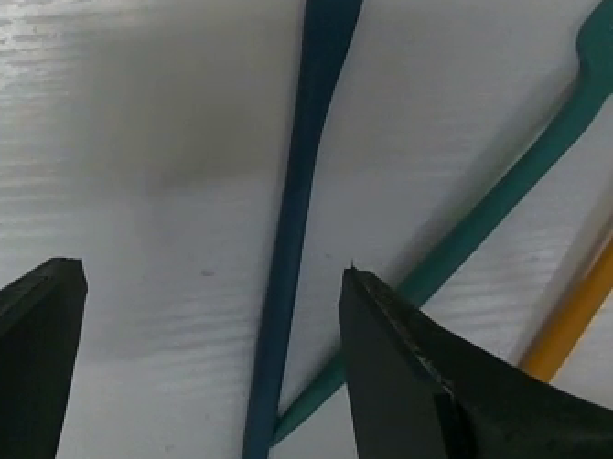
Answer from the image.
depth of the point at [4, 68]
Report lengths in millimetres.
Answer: 163 millimetres.
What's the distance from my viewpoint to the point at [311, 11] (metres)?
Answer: 0.169 metres.
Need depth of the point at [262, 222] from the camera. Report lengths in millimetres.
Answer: 187 millimetres.
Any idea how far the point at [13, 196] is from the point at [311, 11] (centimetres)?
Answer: 8.7 centimetres.
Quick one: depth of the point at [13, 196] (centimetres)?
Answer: 17.4 centimetres.
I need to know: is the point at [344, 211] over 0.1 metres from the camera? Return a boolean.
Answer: True
